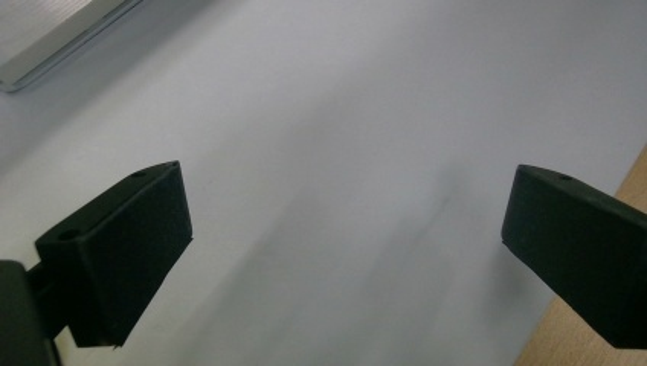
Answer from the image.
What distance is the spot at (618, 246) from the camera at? 2.4 in
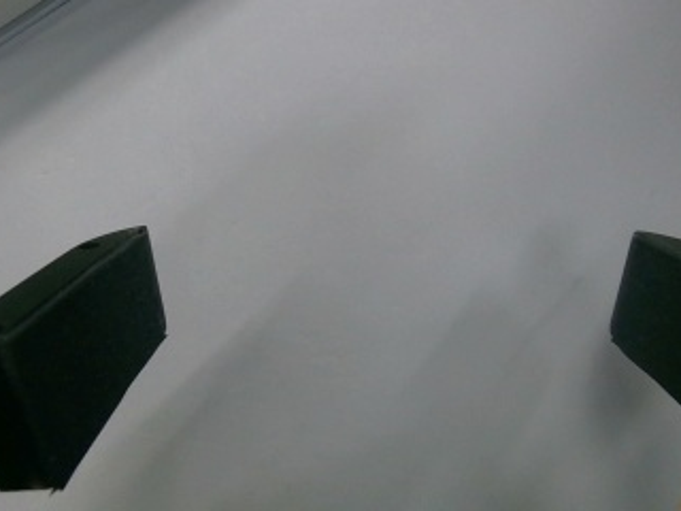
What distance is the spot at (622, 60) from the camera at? 5.6 in
